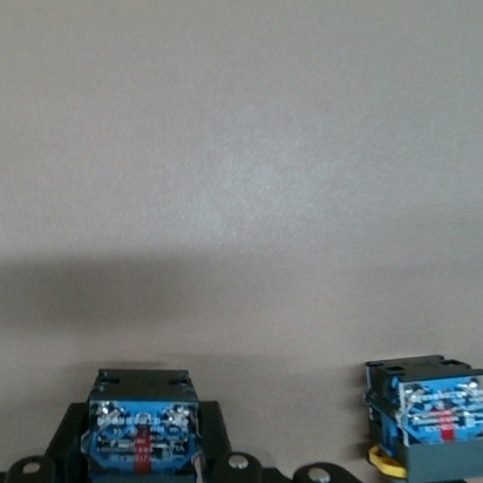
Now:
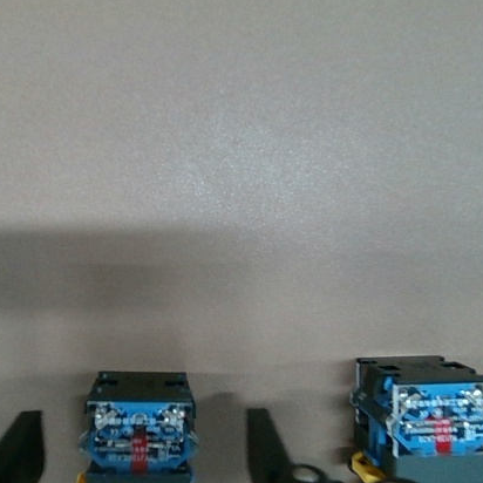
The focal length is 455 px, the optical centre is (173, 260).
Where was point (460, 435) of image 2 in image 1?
[461, 423]
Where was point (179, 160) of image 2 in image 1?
[198, 200]
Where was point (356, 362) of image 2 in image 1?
[366, 366]
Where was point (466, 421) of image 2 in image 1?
[465, 410]
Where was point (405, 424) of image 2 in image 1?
[412, 417]
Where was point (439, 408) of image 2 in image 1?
[440, 401]
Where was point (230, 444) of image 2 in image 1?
[259, 447]
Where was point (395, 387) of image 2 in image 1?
[401, 385]
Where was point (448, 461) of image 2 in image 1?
[453, 447]
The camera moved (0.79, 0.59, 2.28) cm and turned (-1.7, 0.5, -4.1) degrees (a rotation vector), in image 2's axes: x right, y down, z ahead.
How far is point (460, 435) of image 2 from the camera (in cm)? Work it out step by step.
Same point in image 1: (461, 423)
Lens distortion: small
Corrected for the turn = (461, 423) rotated by (1.7, -0.5, 4.1) degrees = (441, 427)
Disparity in x = 441 - 460 = -19 px
Pixels from centre = 441 - 173 = 268 px
Depth = (focal length × move right - pixels from centre × move ahead) / disparity = (455 × 0.79 - 268 × 2.28) / (-19) = (359.45 - 611.04) / (-19) = -251.59 / (-19) = 13.2 cm
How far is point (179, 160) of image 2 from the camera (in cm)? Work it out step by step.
Same point in image 1: (198, 200)
Lens distortion: small
Corrected for the turn = (198, 200) rotated by (1.7, -0.5, 4.1) degrees = (199, 188)
Disparity in y = 188 - 160 = 28 px
Pixels from centre = 188 - 260 = -72 px
Depth = (focal length × move down - pixels from centre × move ahead) / disparity = (455 × 0.59 - (-72) × 2.28) / 28 = (268.45 - (-164.16)) / 28 = 432.61 / 28 = 15.5 cm
